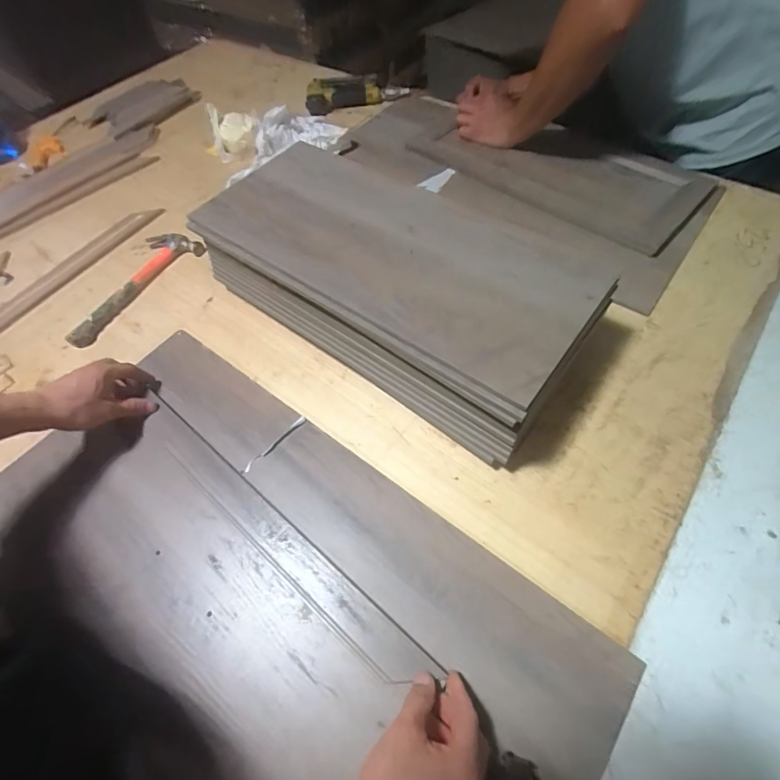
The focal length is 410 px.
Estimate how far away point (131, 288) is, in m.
0.681
